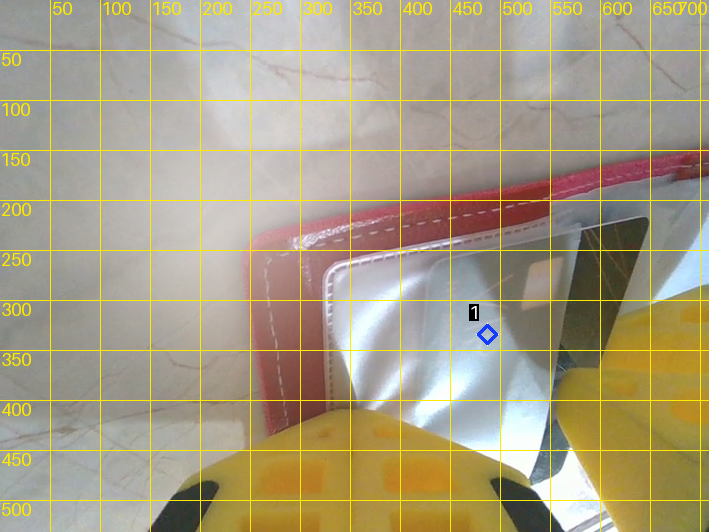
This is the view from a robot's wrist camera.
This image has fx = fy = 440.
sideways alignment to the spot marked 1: right by 2.9 cm
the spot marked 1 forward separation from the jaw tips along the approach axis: 1.0 cm
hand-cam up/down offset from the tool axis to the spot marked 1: up by 1.8 cm
